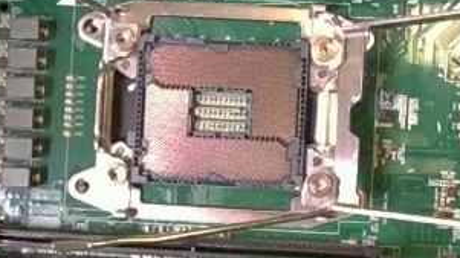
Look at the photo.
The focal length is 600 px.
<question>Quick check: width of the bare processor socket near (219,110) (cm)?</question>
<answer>Probably around 5.8 cm.</answer>
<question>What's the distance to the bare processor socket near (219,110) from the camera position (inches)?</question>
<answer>The camera is 8.3 in from the bare processor socket near (219,110).</answer>
